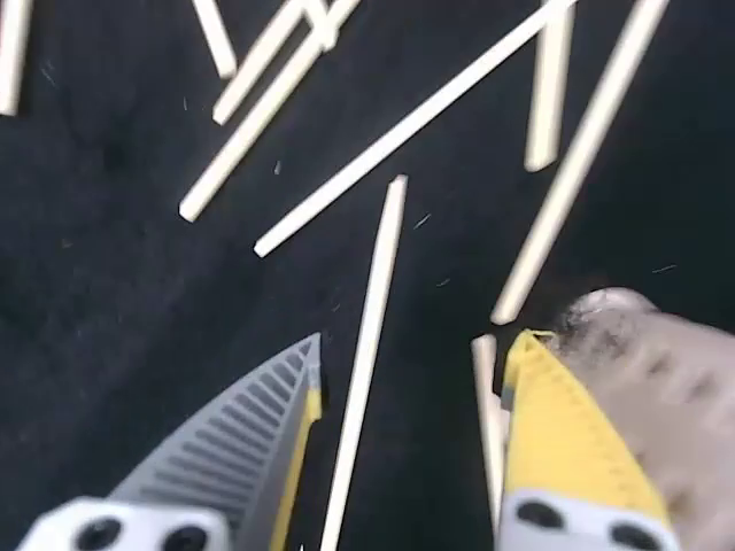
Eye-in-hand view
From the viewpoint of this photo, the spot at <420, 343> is 7.4 inches away.
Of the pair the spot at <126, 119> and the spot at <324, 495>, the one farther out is the spot at <324, 495>.
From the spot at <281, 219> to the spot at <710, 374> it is 5.1 inches.
